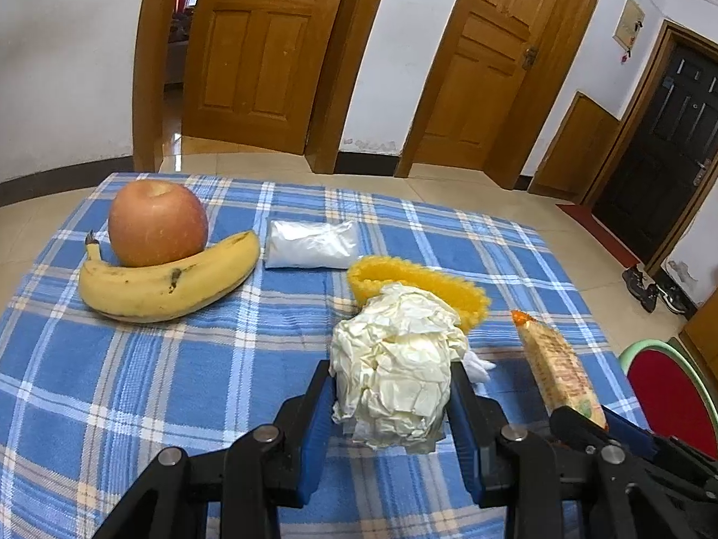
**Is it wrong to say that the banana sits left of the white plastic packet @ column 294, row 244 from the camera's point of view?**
no

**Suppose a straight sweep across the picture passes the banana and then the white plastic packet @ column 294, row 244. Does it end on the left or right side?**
right

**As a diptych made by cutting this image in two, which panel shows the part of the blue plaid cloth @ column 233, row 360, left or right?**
left

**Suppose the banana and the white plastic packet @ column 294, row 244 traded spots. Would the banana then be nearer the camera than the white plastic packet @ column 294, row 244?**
no

